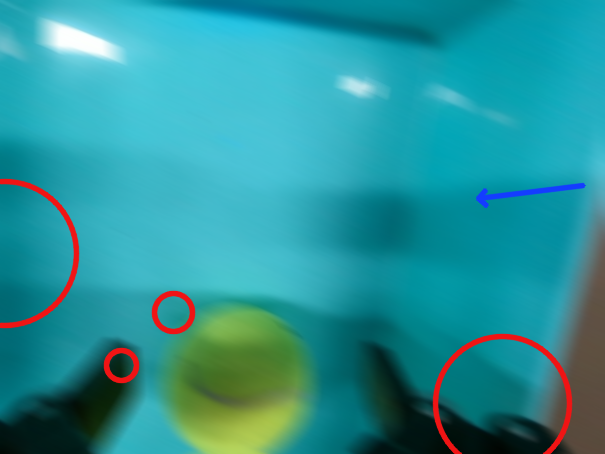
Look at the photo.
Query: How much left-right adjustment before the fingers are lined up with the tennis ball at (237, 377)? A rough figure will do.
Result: 6 millimeters left
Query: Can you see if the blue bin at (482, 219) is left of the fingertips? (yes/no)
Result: no
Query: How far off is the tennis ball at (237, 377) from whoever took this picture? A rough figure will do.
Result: around 158 millimeters
